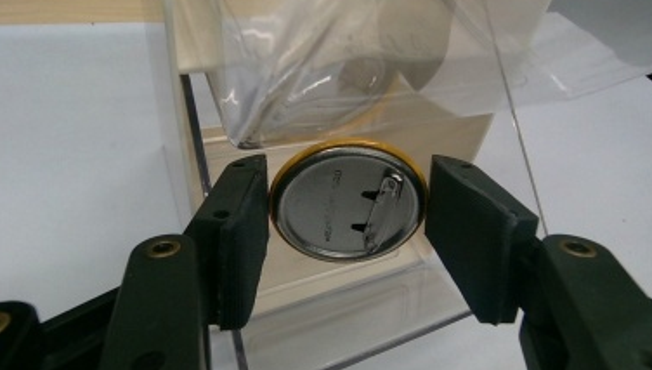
Could you estimate how far the round pin badge is from the camera? In centimetres, please. A rough figure will do.

11 cm.

What's the distance from my viewpoint to the point at (120, 228)? In centimetres, please. A rough figure will do.

20 cm.

